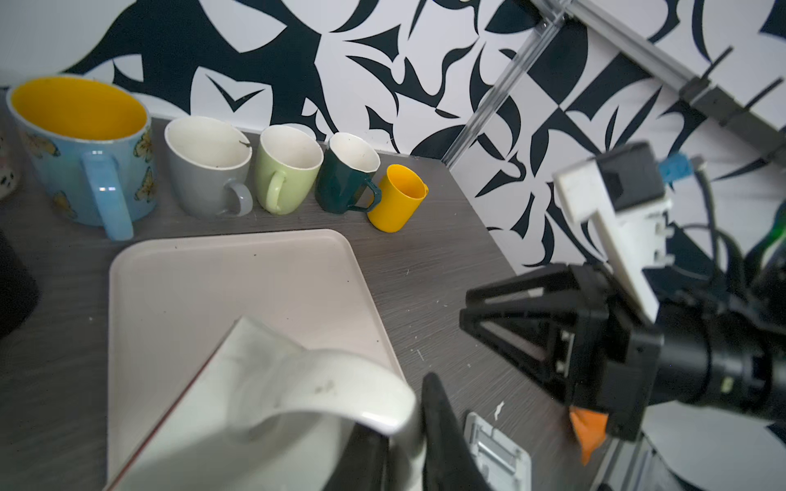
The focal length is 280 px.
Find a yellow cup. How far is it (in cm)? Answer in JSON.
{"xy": [391, 213], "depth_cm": 48.7}
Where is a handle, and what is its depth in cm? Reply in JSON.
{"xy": [99, 164], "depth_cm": 23.2}
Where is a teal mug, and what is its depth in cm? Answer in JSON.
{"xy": [345, 167], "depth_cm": 40.3}
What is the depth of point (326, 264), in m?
0.420
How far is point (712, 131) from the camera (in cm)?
48.0
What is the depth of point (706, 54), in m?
0.474
